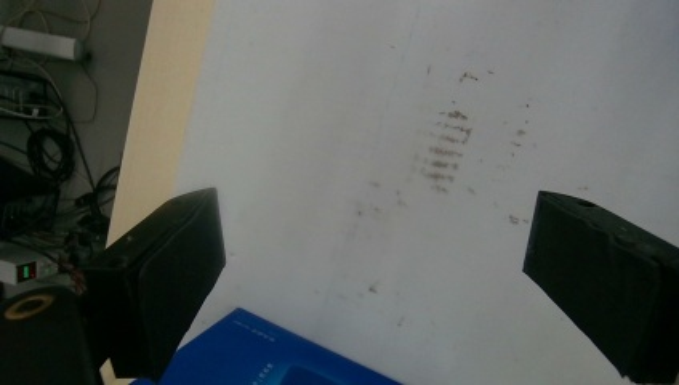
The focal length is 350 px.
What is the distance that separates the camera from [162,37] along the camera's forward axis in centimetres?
38.4

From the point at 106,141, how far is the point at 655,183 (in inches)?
56.28

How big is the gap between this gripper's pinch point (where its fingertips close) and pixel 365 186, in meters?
0.22

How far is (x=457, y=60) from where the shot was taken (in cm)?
30.0

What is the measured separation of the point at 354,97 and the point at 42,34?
1380 millimetres

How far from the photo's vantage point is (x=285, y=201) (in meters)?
0.35

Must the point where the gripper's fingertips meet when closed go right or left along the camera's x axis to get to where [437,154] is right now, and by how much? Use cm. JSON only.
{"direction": "right", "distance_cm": 7.8}

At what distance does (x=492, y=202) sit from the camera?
304 mm

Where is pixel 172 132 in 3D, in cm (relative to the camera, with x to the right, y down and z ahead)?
(-18.8, -6.8, 38.9)

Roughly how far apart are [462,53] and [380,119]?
8.9cm

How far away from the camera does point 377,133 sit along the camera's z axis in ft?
1.06

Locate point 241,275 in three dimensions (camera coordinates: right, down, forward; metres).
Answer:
(-0.107, 0.089, 0.376)

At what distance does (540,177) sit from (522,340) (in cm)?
14.7

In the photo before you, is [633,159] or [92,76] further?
[92,76]

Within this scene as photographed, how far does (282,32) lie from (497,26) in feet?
0.64

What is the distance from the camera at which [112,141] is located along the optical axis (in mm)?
1202

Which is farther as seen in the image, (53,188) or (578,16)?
(53,188)

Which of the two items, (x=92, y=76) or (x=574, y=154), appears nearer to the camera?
(x=574, y=154)

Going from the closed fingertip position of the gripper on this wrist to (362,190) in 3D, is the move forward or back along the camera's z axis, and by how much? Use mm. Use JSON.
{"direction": "forward", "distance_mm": 219}

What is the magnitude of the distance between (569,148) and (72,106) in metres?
1.50

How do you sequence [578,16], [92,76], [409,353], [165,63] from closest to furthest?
[578,16] → [409,353] → [165,63] → [92,76]

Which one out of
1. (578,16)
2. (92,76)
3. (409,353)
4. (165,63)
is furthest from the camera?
(92,76)

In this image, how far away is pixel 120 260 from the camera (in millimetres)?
63

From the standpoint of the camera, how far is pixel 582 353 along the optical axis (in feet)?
0.98

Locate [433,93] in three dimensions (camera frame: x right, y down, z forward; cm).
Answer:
(8.3, -8.8, 30.8)

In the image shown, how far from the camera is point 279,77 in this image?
0.34 m

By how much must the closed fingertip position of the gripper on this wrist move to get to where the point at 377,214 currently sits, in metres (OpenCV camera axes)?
(0.026, 0.013, 0.217)
